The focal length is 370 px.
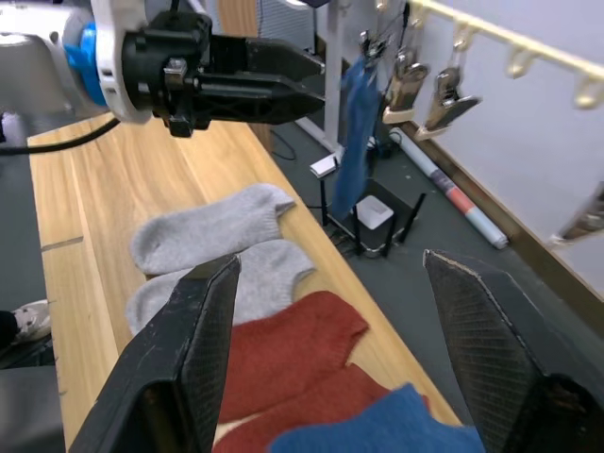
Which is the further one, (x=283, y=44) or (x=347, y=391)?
(x=347, y=391)

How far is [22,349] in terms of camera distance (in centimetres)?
97.5

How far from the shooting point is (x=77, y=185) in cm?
47.7

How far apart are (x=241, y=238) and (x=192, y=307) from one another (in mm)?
334

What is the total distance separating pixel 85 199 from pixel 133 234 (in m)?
0.10

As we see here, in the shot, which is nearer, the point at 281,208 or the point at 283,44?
the point at 283,44

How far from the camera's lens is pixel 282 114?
20.6 centimetres

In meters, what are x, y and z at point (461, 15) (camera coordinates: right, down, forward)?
(0.081, -0.106, 0.187)

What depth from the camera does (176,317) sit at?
70mm

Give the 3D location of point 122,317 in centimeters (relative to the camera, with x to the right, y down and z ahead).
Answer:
(-18.0, 9.4, 36.1)

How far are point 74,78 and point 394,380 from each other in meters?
0.32

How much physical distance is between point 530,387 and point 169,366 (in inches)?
2.37

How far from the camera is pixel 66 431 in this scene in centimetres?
30.0

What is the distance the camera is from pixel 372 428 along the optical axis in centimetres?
28.5

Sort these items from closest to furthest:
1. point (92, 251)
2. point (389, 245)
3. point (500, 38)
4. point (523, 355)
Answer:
point (523, 355)
point (500, 38)
point (92, 251)
point (389, 245)

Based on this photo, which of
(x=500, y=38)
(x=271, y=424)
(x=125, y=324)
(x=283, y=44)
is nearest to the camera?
(x=500, y=38)

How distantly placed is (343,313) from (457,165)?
39.25 inches

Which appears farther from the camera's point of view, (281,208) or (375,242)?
(375,242)

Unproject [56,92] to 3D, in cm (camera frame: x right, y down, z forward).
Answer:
(-13.9, -7.3, 20.4)

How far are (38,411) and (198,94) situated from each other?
37.6cm

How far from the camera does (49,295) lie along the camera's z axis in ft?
1.24

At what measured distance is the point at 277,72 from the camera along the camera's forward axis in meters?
0.24

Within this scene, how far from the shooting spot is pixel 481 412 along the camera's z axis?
76 millimetres
